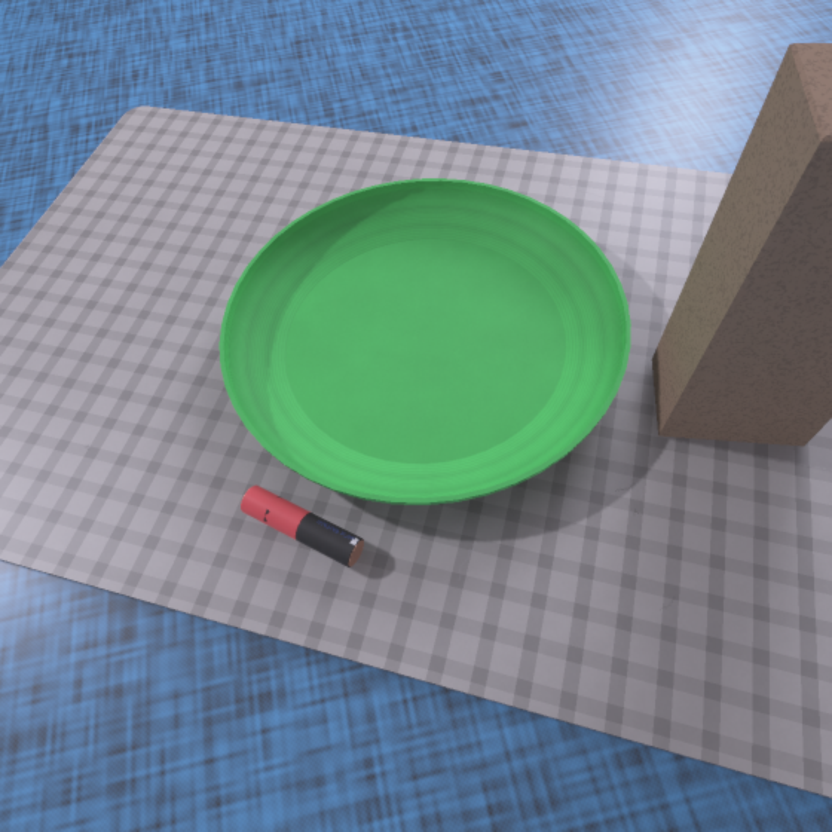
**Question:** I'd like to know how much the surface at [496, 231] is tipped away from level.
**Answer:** 25 deg

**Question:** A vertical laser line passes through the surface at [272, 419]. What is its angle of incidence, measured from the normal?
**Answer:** 30 deg

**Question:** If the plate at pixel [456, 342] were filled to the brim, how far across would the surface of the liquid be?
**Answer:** 15.3 cm

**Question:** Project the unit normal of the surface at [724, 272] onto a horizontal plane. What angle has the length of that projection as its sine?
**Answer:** 90 deg

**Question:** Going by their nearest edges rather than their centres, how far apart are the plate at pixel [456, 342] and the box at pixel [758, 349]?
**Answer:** 1.2 cm

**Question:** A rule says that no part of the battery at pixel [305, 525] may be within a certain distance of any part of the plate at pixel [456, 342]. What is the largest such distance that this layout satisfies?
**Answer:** 1.0 cm

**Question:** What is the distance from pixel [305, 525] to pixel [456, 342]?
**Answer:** 9.6 cm

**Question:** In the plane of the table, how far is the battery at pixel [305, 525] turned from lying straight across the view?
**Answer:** 28 deg

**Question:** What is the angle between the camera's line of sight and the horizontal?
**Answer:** 59 deg

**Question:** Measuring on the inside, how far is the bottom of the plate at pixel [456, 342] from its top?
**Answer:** 1.6 cm

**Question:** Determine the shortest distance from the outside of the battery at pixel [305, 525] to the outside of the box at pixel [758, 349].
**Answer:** 11.2 cm

